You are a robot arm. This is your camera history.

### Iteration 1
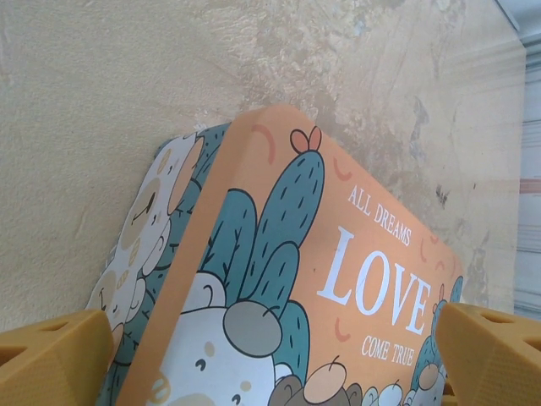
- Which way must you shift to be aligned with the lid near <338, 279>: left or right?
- Right.
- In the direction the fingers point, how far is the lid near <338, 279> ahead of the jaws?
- 2.2 cm.

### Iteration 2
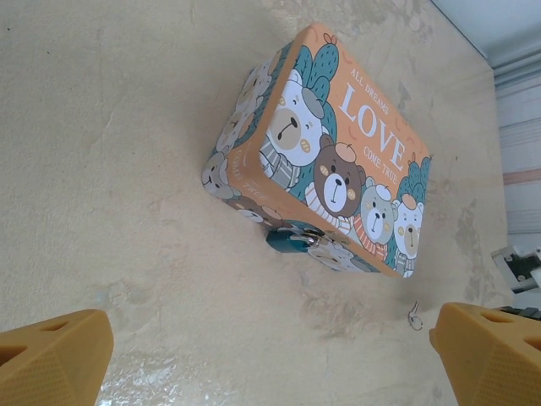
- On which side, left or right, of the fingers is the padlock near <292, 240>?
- Right.
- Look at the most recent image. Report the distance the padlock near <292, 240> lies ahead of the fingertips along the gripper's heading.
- 14.5 cm.

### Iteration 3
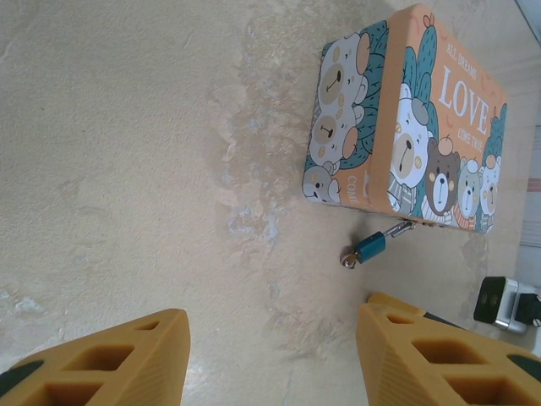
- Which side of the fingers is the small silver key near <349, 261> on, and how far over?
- Right: 6.8 cm.

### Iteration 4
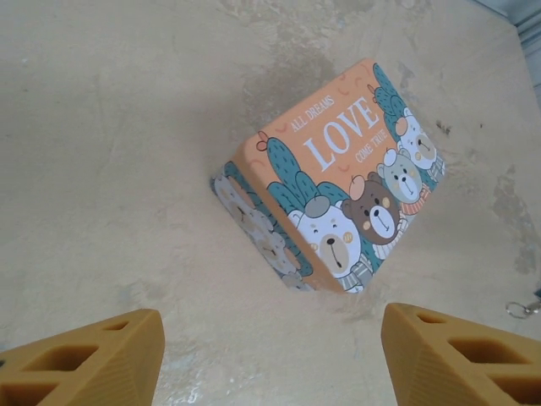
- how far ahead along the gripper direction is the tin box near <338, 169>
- 15.8 cm.
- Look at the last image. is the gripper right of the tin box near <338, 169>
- No.
